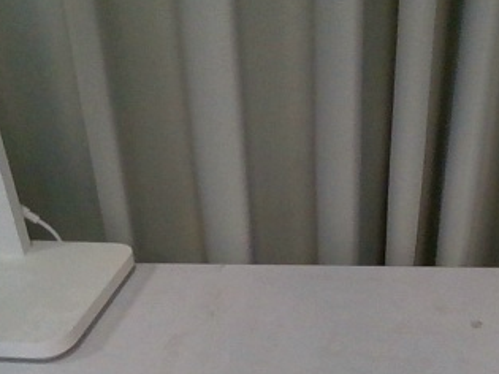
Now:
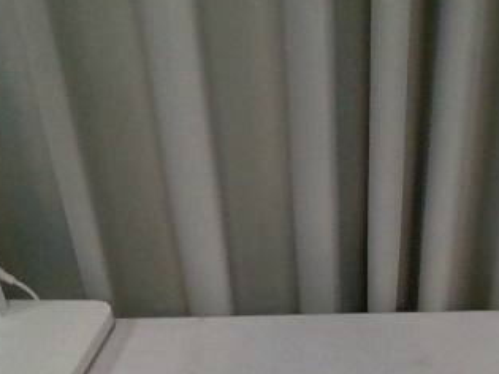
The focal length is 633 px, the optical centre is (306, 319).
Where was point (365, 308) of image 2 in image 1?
[383, 261]
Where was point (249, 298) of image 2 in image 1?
[268, 249]
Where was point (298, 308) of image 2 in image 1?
[317, 259]
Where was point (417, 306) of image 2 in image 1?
[435, 262]
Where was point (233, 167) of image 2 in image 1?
[258, 116]
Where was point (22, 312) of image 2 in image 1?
[45, 251]
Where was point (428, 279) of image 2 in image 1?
[447, 238]
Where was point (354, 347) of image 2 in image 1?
[371, 295]
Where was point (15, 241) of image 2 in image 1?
[39, 186]
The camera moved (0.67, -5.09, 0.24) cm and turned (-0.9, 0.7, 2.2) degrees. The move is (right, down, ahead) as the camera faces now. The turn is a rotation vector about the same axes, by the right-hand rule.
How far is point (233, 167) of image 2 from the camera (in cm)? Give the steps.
Same point in image 1: (258, 116)
Lens distortion: small
With the camera's turn undone = (258, 116) rotated by (0.9, -0.7, -2.2) degrees = (242, 107)
Parallax in y = 107 − 167 = -60 px
Pixels from centre = 107 − 319 = -212 px
Depth = (focal length × move down − pixels from centre × move ahead) ÷ parallax = (633 × (-5.09) − (-212) × 0.24) ÷ (-60) = (-3221.97 − (-50.88)) ÷ (-60) = -3171.09 ÷ (-60) = 52.9 cm
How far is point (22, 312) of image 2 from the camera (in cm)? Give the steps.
Same point in image 1: (45, 251)
Lens distortion: small
With the camera's turn undone = (45, 251) rotated by (0.9, -0.7, -2.2) degrees = (33, 251)
Parallax in y = 251 − 312 = -61 px
Pixels from centre = 251 − 319 = -68 px
Depth = (focal length × move down − pixels from centre × move ahead) ÷ parallax = (633 × (-5.09) − (-68) × 0.24) ÷ (-61) = (-3221.97 − (-16.32)) ÷ (-61) = -3205.65 ÷ (-61) = 52.6 cm
